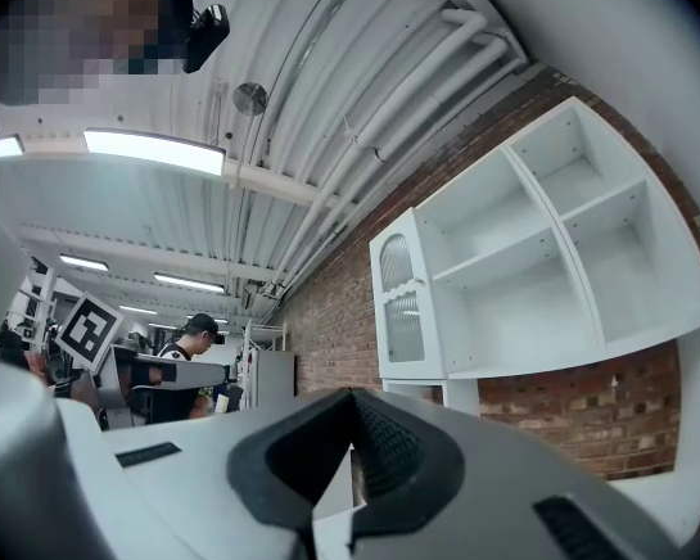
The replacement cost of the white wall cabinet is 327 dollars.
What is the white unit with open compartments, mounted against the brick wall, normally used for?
Storing or displaying items
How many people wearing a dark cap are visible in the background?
There is one person wearing a dark cap in the background.
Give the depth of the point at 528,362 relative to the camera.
About 18.0 in
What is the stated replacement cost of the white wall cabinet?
The stated replacement cost of the white wall cabinet is 327 dollars.
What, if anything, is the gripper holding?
The gripper does not appear to be holding anything.
